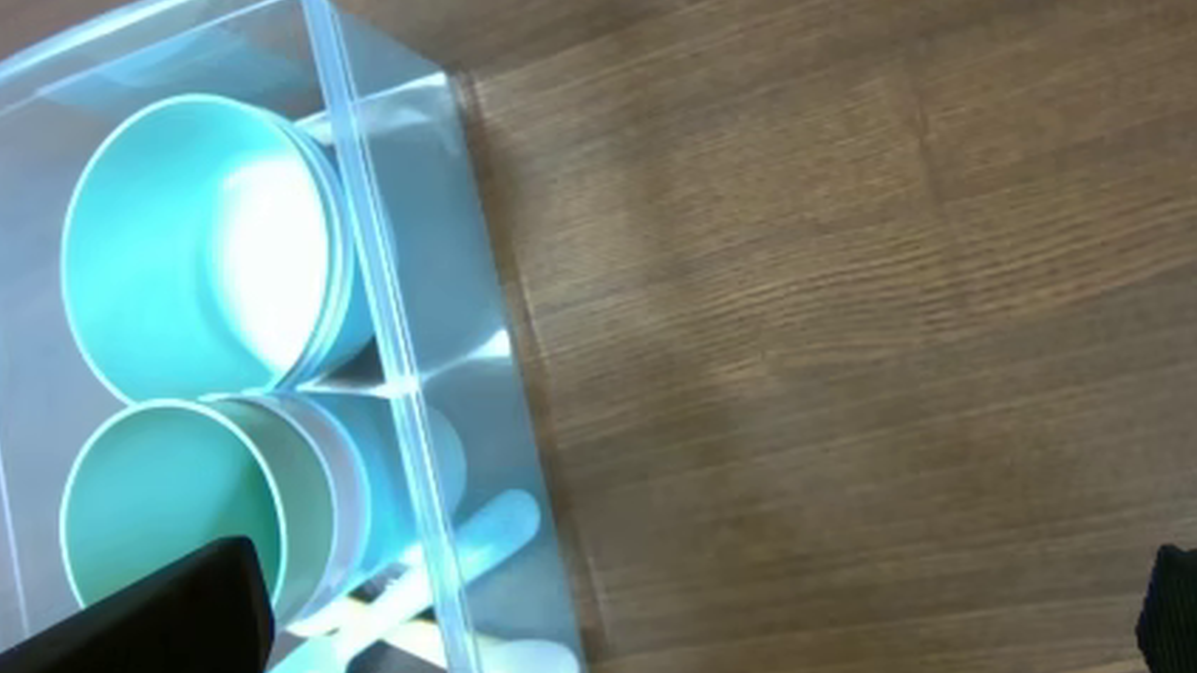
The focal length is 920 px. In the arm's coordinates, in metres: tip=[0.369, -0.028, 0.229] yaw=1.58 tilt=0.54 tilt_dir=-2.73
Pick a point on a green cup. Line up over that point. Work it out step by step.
Green cup: pixel (193, 473)
Spot straight below the gripper: (887, 386)
Offset right in the image ≈ -0.208 m
Offset up in the image ≈ -0.025 m
Image right, in the arm's axes = (cos(yaw), sin(yaw)) = (cos(1.58), sin(1.58)) = (-0.009, 1.000)
Image up, in the arm's axes = (-sin(yaw), cos(yaw)) = (-1.000, -0.009)
Move = offset right × image right + offset up × image up = -0.208 × (-0.009, 1.000) + (-0.025) × (-1.000, -0.009) = (0.027, -0.208) m
Goal = tip + move = (0.369, -0.028) + (0.027, -0.208) = (0.396, -0.236) m
Distance to move = √(0.027² + (-0.208)²) = 0.210 m
Already lined up (within 0.02 m)? 0.210 ≥ 0.02, so no
